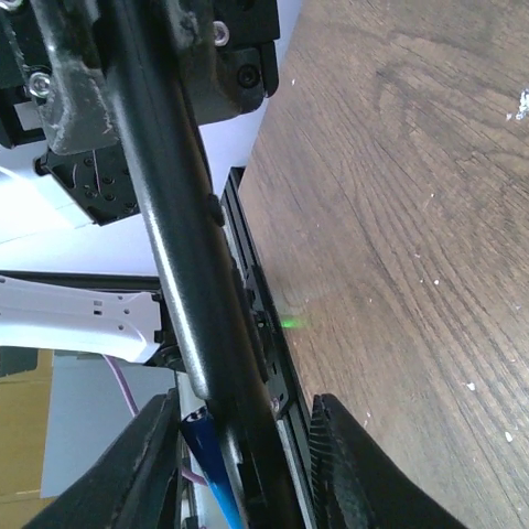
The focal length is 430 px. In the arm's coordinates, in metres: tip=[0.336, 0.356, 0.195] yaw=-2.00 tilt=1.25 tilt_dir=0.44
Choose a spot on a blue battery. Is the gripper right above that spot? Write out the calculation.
Blue battery: at (207, 468)
Going straight down, the gripper lands at: (261, 419)
Error right in the image ≈ 0.004 m
Error up in the image ≈ -0.008 m
Image right, in the arm's axes = (cos(yaw), sin(yaw)) = (cos(-2.00), sin(-2.00)) = (-0.416, -0.909)
Image up, in the arm's axes = (-sin(yaw), cos(yaw)) = (0.909, -0.416)
Move = error right × image right + error up × image up = 0.004 × (-0.416, -0.909) + (-0.008) × (0.909, -0.416) = (-0.009, 0.000) m
Target = tip + move = (0.336, 0.356) + (-0.009, 0.000) = (0.327, 0.356) m
Length of the move = √((-0.009)² + 0.000²) = 0.009 m
Lined up (within 0.02 m)? 0.009 < 0.02, so yes
